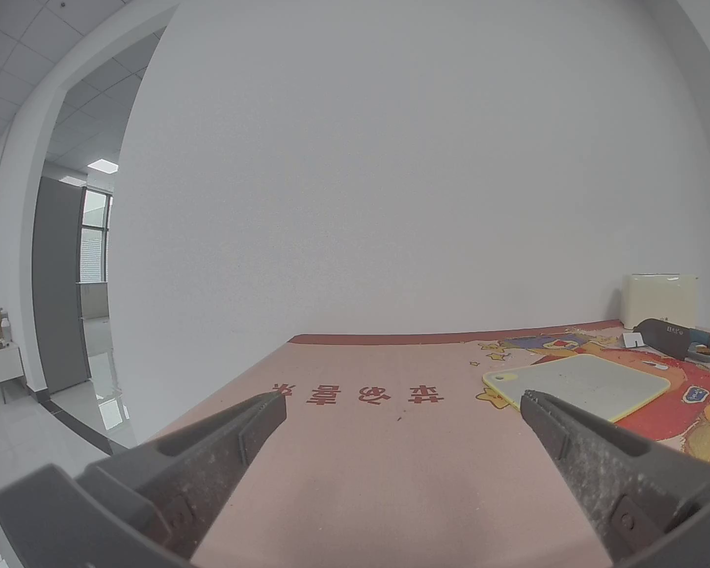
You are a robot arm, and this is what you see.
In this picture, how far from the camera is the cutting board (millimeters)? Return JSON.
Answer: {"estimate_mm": 273}
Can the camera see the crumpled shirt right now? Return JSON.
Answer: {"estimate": false}
